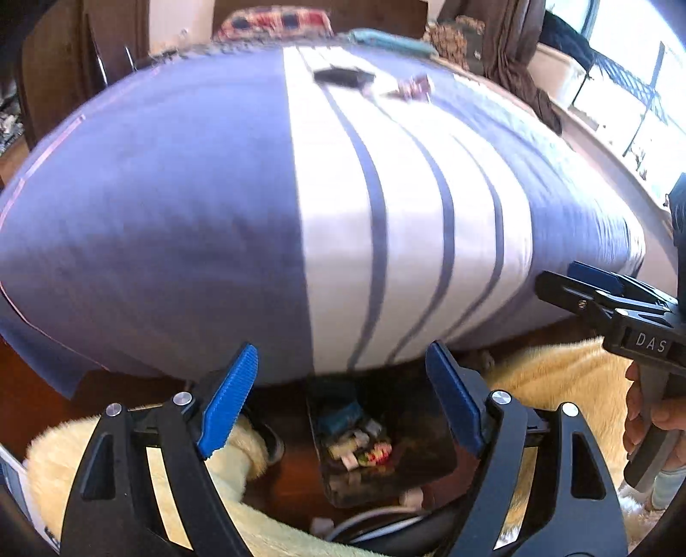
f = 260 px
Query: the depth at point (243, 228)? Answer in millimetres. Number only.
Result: 145
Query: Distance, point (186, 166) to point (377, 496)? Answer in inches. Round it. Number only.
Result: 23
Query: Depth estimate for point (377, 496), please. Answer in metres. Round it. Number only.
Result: 0.38
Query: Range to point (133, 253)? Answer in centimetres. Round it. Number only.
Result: 13
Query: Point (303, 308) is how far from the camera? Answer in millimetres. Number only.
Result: 178
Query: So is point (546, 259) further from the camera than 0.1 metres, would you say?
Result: yes
